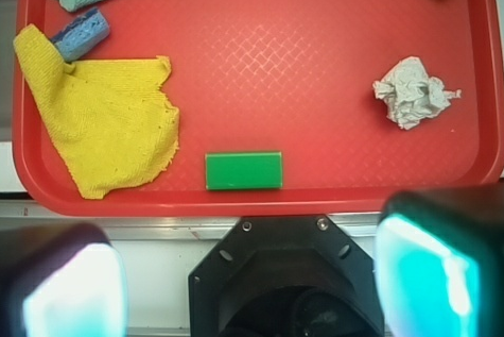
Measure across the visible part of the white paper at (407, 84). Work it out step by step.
True size ≈ 5.3 cm
Edge pixels: (392, 67), (435, 117)
Size in pixels = √((435 - 392)² + (117 - 67)²) = 66 px
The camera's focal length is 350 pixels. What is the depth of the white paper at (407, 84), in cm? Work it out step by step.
Depth = focal length × true size / size in pixels = 350 × 5.3 / 66 = 28.1 cm
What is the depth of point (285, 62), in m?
0.300
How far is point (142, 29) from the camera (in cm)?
30.0
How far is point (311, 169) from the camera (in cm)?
29.3
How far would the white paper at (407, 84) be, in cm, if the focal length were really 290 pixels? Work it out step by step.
Depth = focal length × true size / size in pixels = 290 × 5.3 / 66 = 23.3 cm
